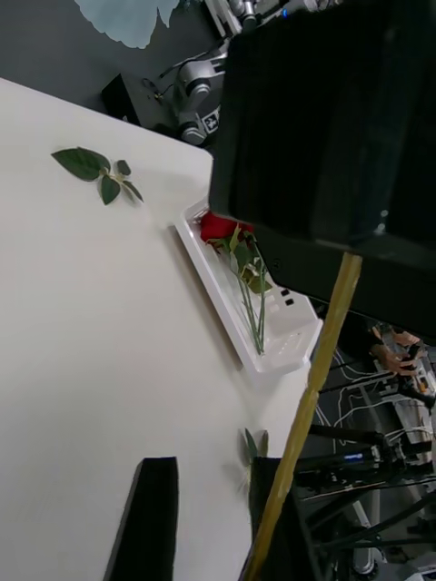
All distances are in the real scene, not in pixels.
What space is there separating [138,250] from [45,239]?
0.535 ft

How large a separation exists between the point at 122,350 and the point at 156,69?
3.252m

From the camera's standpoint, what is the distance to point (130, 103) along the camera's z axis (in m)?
2.029

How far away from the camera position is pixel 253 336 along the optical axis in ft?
2.478

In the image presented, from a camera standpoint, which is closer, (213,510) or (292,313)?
(213,510)

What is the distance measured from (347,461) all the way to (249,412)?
0.692 m

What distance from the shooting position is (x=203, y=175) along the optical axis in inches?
35.93

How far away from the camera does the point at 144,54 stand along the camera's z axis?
292.7 cm

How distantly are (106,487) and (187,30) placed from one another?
16.826ft

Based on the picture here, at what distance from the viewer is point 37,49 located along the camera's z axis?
1.795 metres

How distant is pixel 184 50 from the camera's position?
3874 millimetres

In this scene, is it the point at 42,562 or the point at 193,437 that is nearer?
the point at 42,562

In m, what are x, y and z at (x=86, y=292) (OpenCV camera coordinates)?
(-0.160, 0.003, 0.440)

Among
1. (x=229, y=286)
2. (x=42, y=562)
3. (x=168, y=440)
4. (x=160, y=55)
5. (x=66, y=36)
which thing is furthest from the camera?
(x=160, y=55)

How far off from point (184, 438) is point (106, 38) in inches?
113.66

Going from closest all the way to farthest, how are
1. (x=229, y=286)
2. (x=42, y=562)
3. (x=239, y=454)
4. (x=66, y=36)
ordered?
1. (x=42, y=562)
2. (x=239, y=454)
3. (x=229, y=286)
4. (x=66, y=36)

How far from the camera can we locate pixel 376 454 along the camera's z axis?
3.780ft

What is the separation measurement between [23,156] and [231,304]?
44.5 centimetres

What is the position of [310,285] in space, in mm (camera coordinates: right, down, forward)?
(30, -2, 112)

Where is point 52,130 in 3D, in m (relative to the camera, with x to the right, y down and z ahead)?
(-0.232, -0.228, 0.502)

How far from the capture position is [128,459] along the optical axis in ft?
1.296

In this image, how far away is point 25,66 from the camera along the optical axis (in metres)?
1.677

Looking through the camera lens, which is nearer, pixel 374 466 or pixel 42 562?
pixel 42 562
